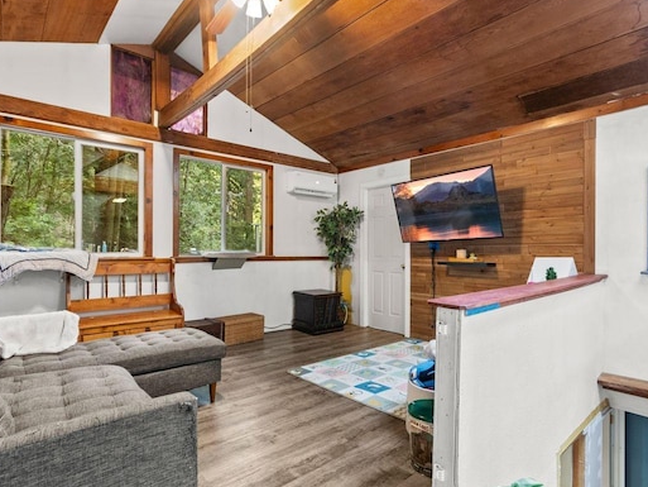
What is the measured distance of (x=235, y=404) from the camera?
113 inches

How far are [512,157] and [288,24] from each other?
2.72 metres

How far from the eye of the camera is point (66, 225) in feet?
13.1

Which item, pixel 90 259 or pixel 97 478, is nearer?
pixel 97 478

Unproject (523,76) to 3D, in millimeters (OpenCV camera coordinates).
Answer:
(1808, -1504, 3362)

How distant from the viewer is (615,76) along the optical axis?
3065 millimetres

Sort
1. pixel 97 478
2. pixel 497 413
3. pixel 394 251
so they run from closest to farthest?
pixel 97 478 < pixel 497 413 < pixel 394 251

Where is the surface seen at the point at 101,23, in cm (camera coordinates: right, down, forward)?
(-203, -202, 367)

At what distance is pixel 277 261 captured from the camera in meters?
5.47

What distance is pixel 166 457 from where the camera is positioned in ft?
4.40

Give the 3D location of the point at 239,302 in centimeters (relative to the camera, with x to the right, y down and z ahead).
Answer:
(-110, 79, 508)

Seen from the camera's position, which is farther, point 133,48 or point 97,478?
point 133,48

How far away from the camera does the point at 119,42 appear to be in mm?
4209

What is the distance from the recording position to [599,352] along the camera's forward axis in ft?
10.6

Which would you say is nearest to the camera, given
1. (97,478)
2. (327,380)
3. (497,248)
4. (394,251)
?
(97,478)

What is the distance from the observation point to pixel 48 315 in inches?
113

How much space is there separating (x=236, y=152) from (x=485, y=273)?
345cm

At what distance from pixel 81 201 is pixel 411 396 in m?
3.76

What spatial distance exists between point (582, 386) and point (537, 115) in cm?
253

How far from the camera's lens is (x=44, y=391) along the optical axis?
6.15 ft

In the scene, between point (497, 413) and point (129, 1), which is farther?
point (129, 1)

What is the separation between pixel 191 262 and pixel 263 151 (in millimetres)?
1796

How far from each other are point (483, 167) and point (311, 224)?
2.80 metres
